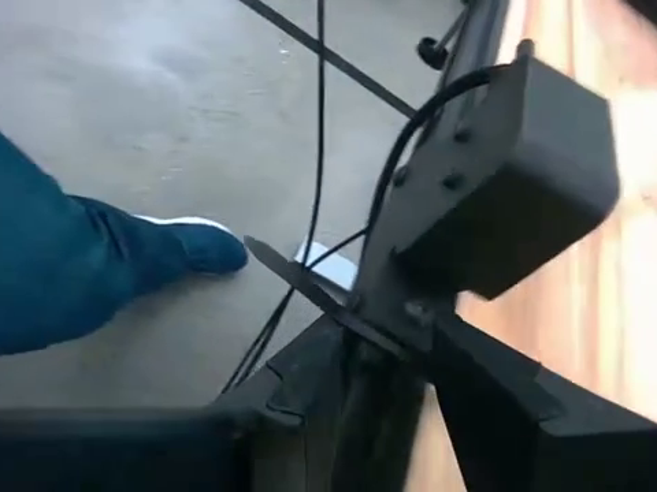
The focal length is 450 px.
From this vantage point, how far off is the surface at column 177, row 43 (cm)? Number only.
121
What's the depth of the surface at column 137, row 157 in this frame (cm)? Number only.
100
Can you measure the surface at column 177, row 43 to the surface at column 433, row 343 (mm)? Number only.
1321
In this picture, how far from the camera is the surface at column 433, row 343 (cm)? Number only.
10
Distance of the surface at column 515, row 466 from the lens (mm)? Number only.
64
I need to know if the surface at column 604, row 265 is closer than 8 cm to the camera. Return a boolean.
False
